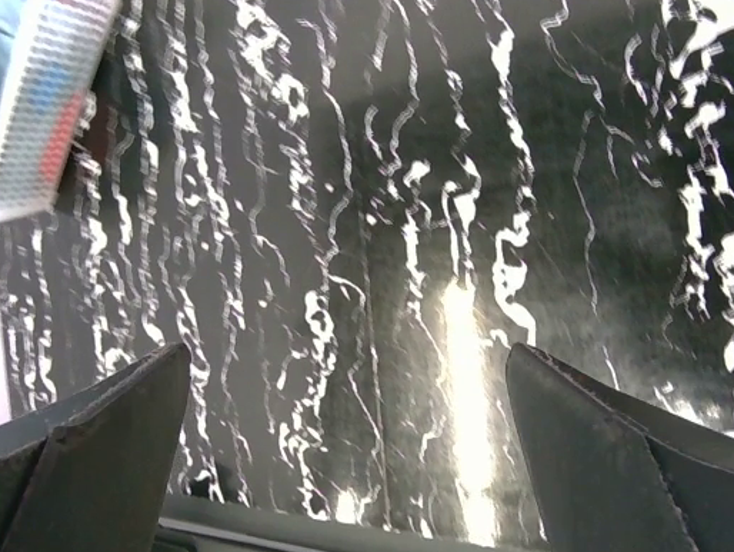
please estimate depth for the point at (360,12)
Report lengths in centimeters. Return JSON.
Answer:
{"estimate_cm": 45.1}
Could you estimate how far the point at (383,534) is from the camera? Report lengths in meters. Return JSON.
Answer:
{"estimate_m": 0.466}
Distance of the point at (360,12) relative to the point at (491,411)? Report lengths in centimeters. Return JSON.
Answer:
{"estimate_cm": 32.8}
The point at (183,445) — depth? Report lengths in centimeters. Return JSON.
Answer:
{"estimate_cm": 57.9}
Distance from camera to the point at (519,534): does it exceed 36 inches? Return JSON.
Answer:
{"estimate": false}
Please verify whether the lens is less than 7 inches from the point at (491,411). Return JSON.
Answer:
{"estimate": false}
